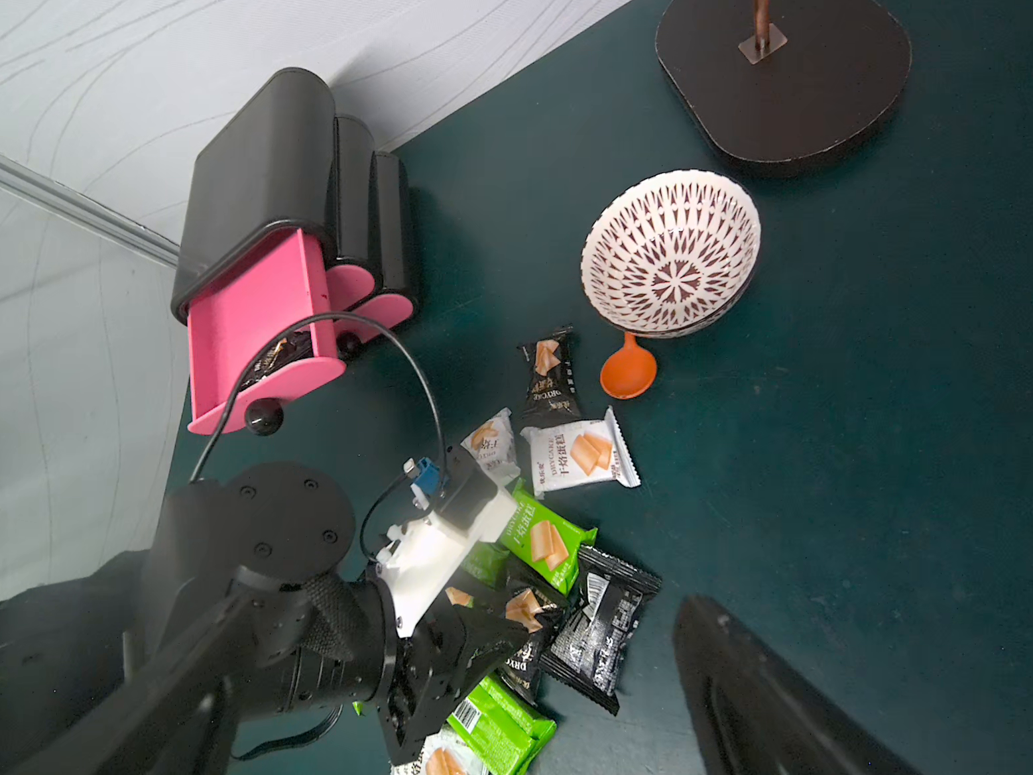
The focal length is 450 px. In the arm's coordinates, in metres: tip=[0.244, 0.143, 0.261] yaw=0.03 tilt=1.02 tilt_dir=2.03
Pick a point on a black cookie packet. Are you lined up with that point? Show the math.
Black cookie packet: at (528, 650)
Going straight down, the gripper lands at: (673, 607)
Offset right in the image ≈ -0.101 m
Offset up in the image ≈ -0.028 m
Image right, in the arm's axes = (cos(yaw), sin(yaw)) = (cos(0.03), sin(0.03)) = (1.000, 0.030)
Image up, in the arm's axes = (-sin(yaw), cos(yaw)) = (-0.030, 1.000)
Move = offset right · image right + offset up · image up = -0.101 · (1.000, 0.030) + (-0.028) · (-0.030, 1.000) = (-0.100, -0.031) m
Goal = tip + move = (0.244, 0.143) + (-0.100, -0.031) = (0.144, 0.112) m
Distance to move = √((-0.100)² + (-0.031)²) = 0.105 m
Lined up (within 0.02 m)? 0.105 ≥ 0.02, so no
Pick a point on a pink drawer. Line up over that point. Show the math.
Pink drawer: at (255, 319)
Going straight down, the gripper lands at: (673, 607)
Offset right in the image ≈ -0.308 m
Offset up in the image ≈ 0.229 m
Image right, in the arm's axes = (cos(yaw), sin(yaw)) = (cos(0.03), sin(0.03)) = (1.000, 0.030)
Image up, in the arm's axes = (-sin(yaw), cos(yaw)) = (-0.030, 1.000)
Move = offset right · image right + offset up · image up = -0.308 · (1.000, 0.030) + 0.229 · (-0.030, 1.000) = (-0.315, 0.220) m
Goal = tip + move = (0.244, 0.143) + (-0.315, 0.220) = (-0.071, 0.363) m
Distance to move = √((-0.315)² + 0.220²) = 0.384 m
Lined up before the move (within 0.02 m)? 0.384 ≥ 0.02, so no
